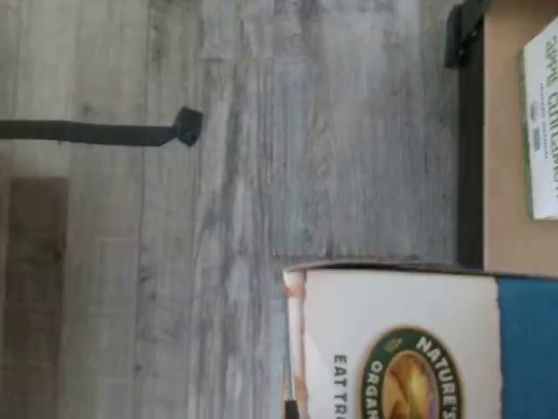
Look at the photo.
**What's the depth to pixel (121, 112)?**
0.480m

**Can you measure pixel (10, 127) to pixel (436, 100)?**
0.386m

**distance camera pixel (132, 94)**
0.481m

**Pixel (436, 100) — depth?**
0.467m

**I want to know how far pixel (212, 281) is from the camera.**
0.460m

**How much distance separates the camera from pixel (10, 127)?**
0.484m

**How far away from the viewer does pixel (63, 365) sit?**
0.460m

